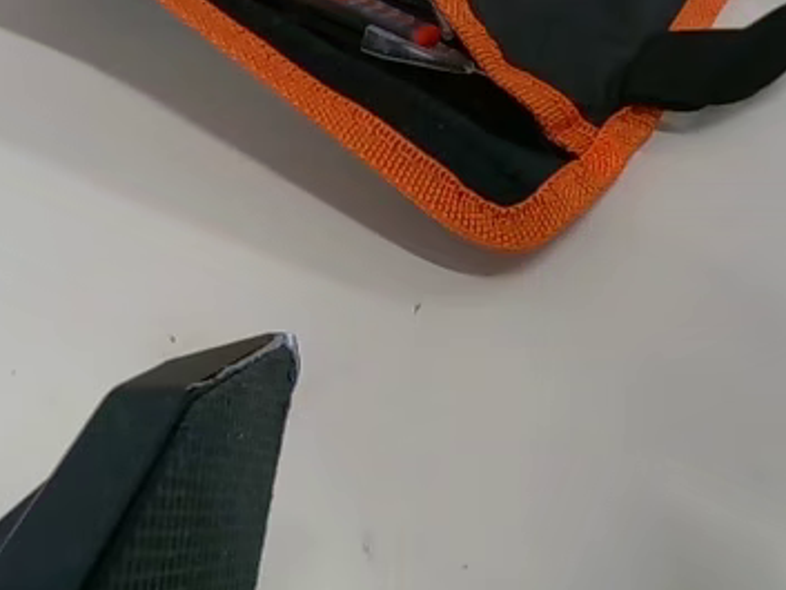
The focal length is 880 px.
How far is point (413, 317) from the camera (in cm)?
17.5
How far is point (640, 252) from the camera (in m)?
0.189
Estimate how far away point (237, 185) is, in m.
0.192
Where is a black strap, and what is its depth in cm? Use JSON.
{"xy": [686, 70], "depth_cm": 19.9}
